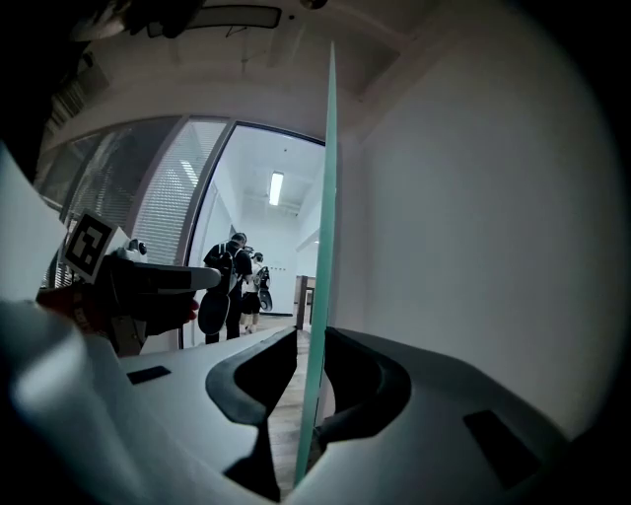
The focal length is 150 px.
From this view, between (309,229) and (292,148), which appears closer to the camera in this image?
(292,148)

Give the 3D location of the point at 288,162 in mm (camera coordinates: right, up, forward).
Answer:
(-565, 2052, 2984)

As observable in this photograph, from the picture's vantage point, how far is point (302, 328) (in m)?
3.13

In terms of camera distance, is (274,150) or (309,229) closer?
(274,150)

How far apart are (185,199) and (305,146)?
8.761ft

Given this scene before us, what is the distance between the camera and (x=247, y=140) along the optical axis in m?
2.42

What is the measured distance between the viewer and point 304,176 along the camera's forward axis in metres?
3.36

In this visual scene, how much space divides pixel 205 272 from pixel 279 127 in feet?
4.67

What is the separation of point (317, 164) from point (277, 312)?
13.512 feet

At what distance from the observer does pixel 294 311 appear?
4.38 m

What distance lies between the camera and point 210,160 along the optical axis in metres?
0.80

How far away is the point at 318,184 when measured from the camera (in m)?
3.22

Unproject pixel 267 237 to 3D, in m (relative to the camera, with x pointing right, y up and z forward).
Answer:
(-1.431, 0.525, 4.484)

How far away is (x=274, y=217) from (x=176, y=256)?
414.8 cm

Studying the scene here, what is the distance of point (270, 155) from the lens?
280.8 cm

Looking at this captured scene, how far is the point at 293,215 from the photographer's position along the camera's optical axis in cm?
484.0
